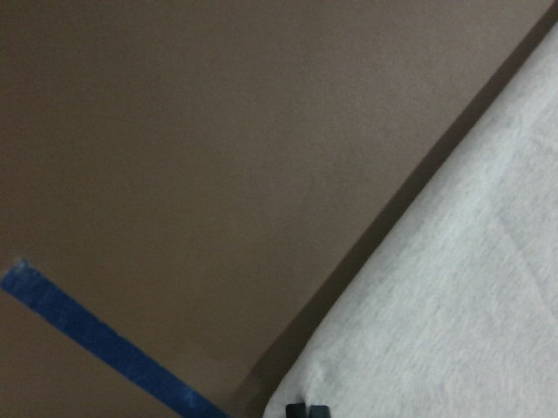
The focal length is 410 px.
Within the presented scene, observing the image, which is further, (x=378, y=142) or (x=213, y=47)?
(x=378, y=142)

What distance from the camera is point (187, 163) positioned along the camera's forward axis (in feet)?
0.46

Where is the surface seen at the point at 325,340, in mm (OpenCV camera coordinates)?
(20, 56, 174)

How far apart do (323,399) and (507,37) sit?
0.610 ft

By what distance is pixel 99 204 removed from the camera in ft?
0.43

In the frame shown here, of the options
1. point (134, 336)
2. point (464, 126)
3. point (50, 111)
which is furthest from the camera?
point (464, 126)

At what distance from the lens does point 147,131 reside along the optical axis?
13.3cm

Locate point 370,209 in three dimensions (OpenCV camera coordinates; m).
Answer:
(0.039, -0.001, 0.174)

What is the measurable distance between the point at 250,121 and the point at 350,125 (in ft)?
0.14

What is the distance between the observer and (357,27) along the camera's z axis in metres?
0.16

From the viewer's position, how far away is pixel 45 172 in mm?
123

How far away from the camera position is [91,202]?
0.13 meters

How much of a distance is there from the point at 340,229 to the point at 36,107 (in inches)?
4.56

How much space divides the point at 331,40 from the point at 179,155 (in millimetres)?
73

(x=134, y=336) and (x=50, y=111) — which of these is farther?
(x=134, y=336)

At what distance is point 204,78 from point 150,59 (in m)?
0.02

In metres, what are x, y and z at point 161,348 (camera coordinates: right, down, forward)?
(-0.043, 0.050, 0.147)

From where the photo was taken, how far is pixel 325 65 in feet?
0.51

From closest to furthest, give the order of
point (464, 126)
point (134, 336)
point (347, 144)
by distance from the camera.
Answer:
point (134, 336) → point (347, 144) → point (464, 126)

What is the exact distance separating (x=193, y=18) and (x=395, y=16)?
8.3 cm

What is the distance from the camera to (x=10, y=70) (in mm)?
116

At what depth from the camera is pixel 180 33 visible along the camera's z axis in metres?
0.13
